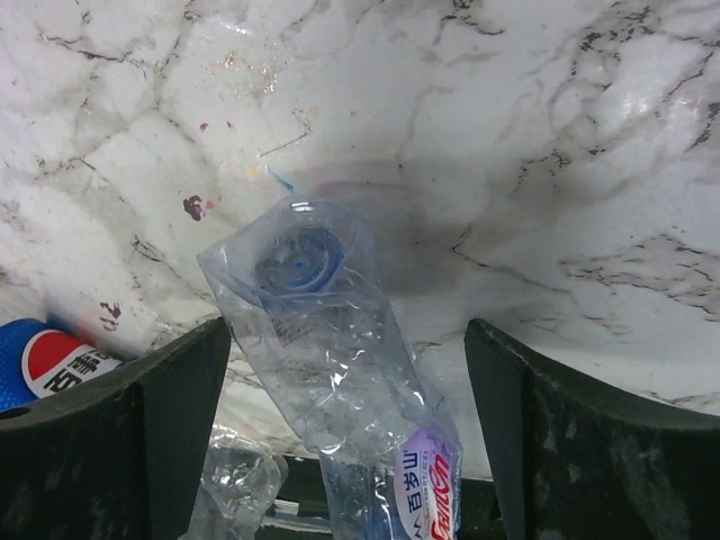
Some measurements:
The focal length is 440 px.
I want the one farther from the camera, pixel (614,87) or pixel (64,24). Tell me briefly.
Pixel (64,24) is further away.

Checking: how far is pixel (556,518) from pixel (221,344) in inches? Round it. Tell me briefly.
Straight line: 4 inches.

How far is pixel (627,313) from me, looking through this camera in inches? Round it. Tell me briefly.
Somewhere near 5 inches.

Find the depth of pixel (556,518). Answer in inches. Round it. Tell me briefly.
Maybe 3 inches.

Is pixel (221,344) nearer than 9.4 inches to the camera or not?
yes

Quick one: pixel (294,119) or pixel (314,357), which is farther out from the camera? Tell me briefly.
Pixel (314,357) lies farther out.

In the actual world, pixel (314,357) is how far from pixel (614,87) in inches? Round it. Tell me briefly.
Just about 4 inches.

